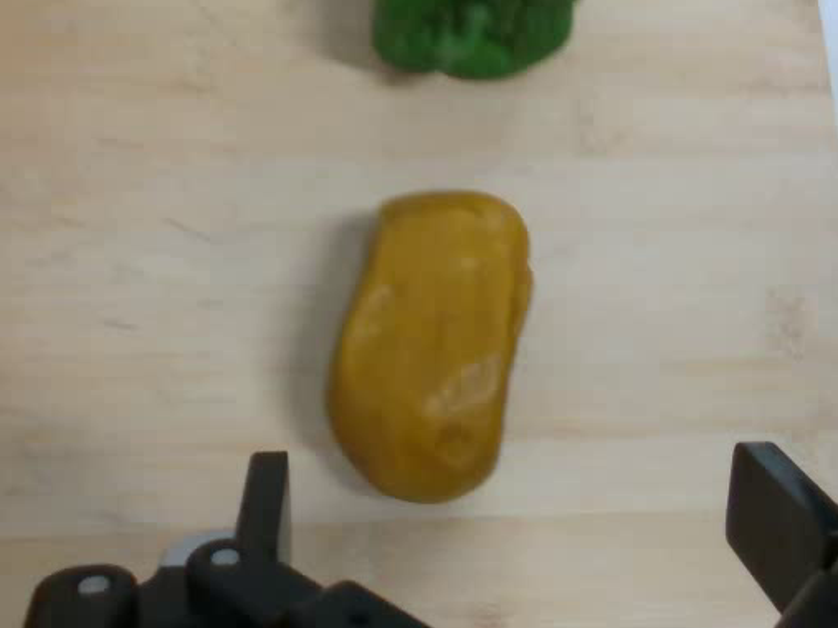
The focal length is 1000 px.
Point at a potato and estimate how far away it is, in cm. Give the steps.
Position in the image: (432, 344)
Opposite edges: (396, 499), (458, 192)
Span in the image = √((458 − 396)² + (499 − 192)²) = 313 px
Physical span ≈ 9.2 cm
Depth = focal length × physical span ÷ span in the image = 1000 × 9.2 ÷ 313 = 29.4 cm
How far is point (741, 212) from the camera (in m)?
0.334
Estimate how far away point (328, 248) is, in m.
0.317
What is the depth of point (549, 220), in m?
0.327
